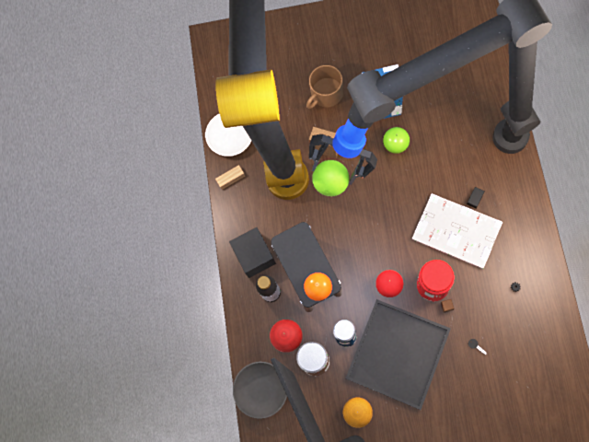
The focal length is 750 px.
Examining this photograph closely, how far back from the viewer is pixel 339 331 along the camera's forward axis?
1.794 m

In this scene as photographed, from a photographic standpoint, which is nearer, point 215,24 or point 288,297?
point 288,297

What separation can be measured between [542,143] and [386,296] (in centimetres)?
126.2

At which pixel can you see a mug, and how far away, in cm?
[325, 87], 211.3 cm

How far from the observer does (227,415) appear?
8.785 feet

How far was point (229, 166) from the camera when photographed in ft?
6.828

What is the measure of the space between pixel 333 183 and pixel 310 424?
1.711 feet

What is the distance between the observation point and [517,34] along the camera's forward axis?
1341mm

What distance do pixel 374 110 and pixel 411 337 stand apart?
0.695 m

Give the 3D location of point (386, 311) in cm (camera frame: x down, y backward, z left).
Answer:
(23.1, -192.7, -23.4)

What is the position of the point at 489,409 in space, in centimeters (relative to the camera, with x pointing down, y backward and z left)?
(45.9, -184.0, -47.5)

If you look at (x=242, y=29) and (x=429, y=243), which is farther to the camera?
(x=429, y=243)

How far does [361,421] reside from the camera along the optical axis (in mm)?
1804

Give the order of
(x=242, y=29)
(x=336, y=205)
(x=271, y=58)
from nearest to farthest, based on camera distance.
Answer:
(x=242, y=29) → (x=336, y=205) → (x=271, y=58)

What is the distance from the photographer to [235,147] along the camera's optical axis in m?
2.090

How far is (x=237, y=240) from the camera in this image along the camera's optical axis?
6.406 ft

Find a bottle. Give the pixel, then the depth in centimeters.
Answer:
(268,288), 185.4 centimeters

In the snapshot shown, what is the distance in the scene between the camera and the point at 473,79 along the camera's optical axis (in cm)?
207.9

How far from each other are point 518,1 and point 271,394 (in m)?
1.096
